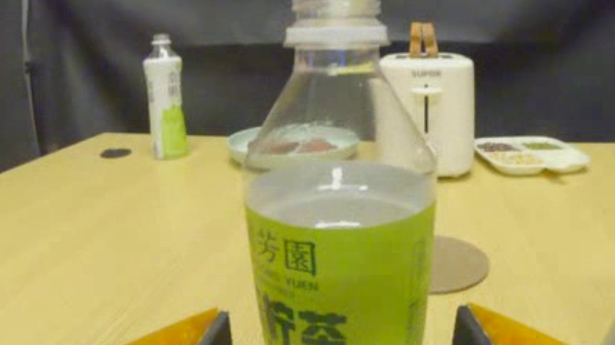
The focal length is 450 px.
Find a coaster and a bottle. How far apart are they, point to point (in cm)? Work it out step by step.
Coaster: pixel (456, 264), depth ~ 33.1 cm
Bottle: pixel (340, 160), depth ~ 12.5 cm
Gap across the image ~ 13.6 cm
Depth gap = 33.1 - 12.5 = 20.6 cm
Total distance = sqrt(gap across the image**2 + depth gap**2) = sqrt(13.6**2 + 20.6**2) = 24.7 cm
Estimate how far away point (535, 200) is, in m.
0.468
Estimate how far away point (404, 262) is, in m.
0.126
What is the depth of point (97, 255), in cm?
32.7
